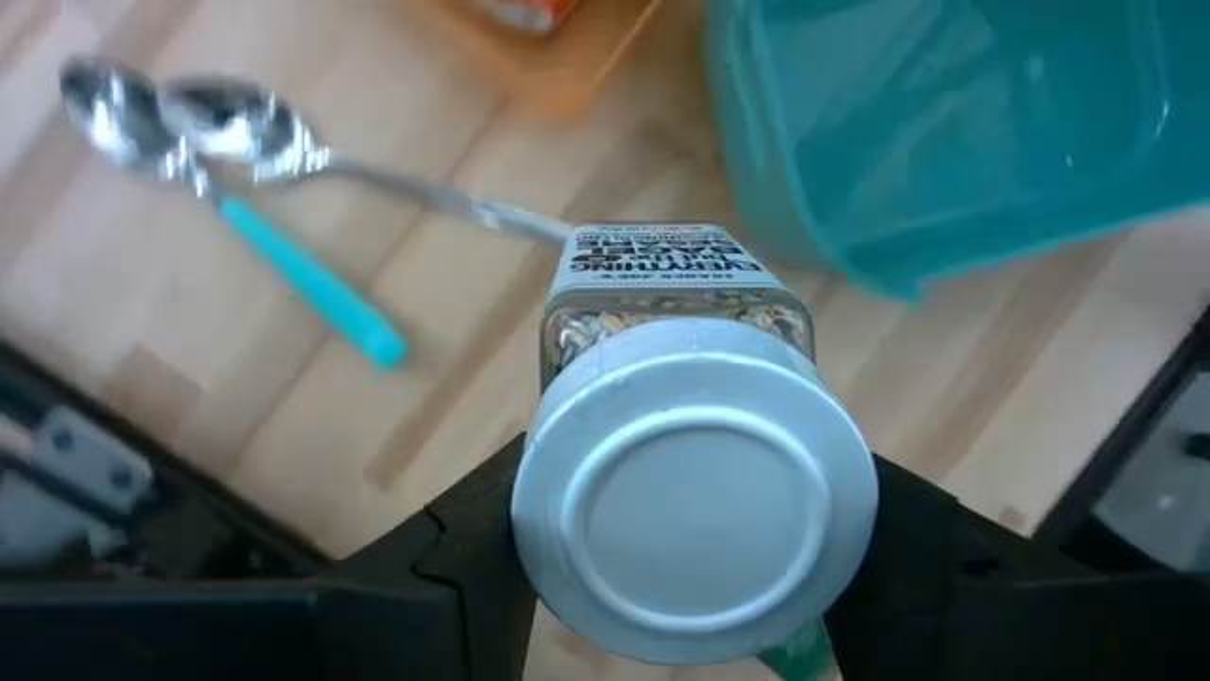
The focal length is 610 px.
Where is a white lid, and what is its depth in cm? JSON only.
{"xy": [694, 492], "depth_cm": 7.7}
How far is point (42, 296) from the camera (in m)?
0.299
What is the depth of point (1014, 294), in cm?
33.4
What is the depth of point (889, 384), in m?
0.333
